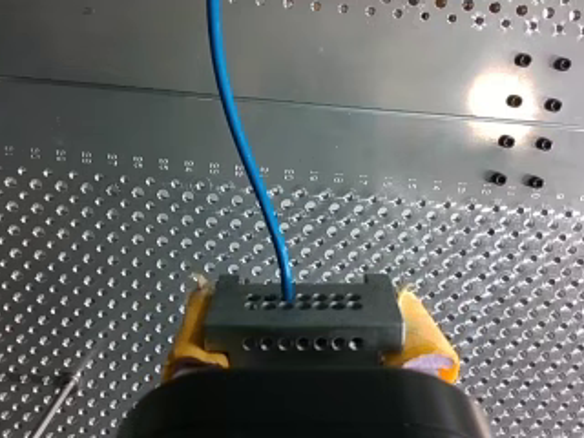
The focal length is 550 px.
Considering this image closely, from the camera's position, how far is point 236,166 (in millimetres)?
438

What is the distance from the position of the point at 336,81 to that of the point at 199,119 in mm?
109

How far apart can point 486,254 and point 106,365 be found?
1.131 feet

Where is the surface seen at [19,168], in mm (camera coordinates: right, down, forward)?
(-215, -39, 438)

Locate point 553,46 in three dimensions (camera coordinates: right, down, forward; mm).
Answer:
(195, -128, 413)

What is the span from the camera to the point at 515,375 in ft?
1.62

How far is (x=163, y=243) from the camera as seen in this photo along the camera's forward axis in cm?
45.9

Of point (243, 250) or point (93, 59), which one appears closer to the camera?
point (93, 59)

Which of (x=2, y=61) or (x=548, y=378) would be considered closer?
(x=2, y=61)

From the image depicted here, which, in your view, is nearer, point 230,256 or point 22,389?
point 230,256

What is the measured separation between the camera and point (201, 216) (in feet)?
1.47

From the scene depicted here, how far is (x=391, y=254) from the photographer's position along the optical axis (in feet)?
1.51

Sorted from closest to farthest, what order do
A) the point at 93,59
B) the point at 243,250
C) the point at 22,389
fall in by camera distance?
the point at 93,59 → the point at 243,250 → the point at 22,389

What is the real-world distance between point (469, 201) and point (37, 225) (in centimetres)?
35.3

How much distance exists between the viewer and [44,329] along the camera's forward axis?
478 mm

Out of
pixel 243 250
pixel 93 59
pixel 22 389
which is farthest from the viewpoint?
pixel 22 389

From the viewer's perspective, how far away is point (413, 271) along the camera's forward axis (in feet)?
1.53

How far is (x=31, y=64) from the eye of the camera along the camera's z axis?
416 mm

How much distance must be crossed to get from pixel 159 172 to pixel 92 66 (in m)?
0.09

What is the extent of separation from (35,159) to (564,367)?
0.48 meters

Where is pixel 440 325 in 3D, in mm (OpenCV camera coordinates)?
(130, 94, 479)

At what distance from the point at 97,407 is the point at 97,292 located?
115mm

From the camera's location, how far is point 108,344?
482 mm
